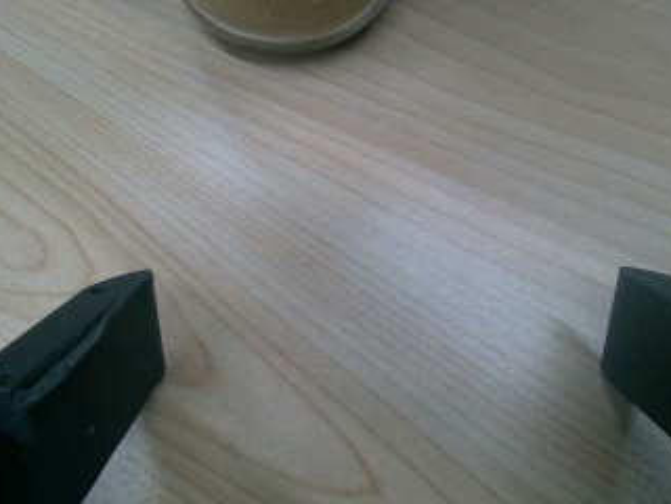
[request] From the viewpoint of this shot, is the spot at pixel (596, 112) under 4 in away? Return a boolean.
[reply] False
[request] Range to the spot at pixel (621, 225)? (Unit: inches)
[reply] Approximately 5.4 in.
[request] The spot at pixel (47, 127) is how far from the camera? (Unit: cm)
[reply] Approximately 15.5 cm.
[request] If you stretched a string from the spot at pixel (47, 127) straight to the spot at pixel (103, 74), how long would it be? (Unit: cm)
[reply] Approximately 2.8 cm.
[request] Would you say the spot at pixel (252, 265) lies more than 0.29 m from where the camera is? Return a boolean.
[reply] False
